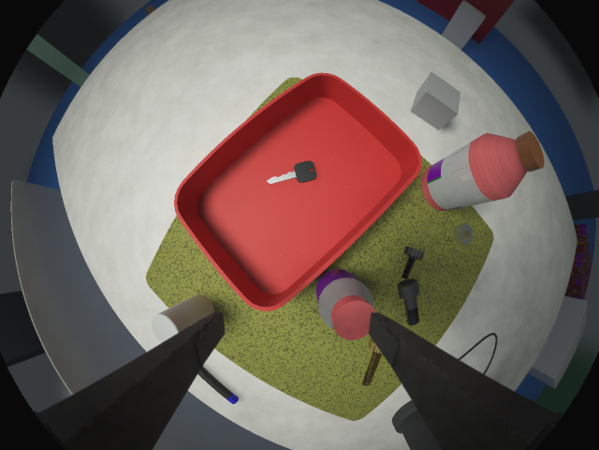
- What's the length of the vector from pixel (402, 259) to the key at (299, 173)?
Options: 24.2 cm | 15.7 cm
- 15.7 cm
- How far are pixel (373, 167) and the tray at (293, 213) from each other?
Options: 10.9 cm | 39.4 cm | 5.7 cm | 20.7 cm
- 10.9 cm
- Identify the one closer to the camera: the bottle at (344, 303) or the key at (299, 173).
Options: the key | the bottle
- the bottle
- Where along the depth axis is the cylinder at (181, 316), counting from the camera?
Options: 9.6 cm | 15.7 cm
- 15.7 cm
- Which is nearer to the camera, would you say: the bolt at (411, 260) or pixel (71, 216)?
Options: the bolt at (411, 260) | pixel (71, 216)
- the bolt at (411, 260)
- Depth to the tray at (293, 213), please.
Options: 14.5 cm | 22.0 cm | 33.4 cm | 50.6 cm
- 22.0 cm
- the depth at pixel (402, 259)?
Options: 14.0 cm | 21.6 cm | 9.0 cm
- 21.6 cm
